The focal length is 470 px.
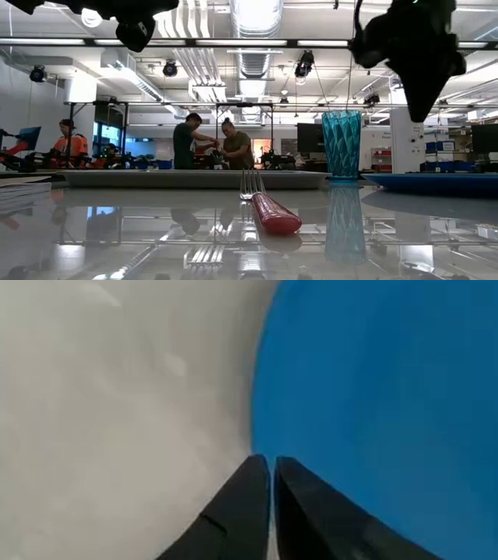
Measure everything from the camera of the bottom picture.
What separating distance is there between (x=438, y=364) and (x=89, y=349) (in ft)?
0.478

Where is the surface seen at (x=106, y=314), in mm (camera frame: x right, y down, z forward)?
(-59, -44, 193)

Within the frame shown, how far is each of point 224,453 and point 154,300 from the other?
0.239ft

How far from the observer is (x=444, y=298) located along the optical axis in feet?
0.621

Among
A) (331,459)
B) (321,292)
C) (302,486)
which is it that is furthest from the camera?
(331,459)

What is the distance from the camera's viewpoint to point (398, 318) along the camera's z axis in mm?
191

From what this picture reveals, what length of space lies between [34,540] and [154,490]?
0.211 feet

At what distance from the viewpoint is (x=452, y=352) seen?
197 millimetres

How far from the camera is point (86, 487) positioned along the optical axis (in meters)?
0.217

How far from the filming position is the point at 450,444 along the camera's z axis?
21.0 centimetres

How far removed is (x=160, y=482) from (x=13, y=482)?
6.7cm

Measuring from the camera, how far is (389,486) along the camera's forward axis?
21.4cm

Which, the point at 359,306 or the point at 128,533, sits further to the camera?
the point at 128,533

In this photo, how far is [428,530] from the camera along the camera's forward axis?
0.221m

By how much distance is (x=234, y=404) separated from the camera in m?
0.207

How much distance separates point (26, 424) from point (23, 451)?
0.044 ft

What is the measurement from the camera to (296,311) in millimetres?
187

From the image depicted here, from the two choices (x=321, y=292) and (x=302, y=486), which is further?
(x=321, y=292)

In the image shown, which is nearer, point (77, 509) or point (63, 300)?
point (63, 300)

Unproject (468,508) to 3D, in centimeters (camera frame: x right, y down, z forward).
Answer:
(9.9, 4.0, 21.9)

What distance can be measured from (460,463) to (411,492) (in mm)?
25

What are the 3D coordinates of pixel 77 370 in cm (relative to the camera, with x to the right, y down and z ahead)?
(-7.3, -2.1, 20.0)

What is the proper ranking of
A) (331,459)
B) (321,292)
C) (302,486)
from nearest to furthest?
(302,486) < (321,292) < (331,459)
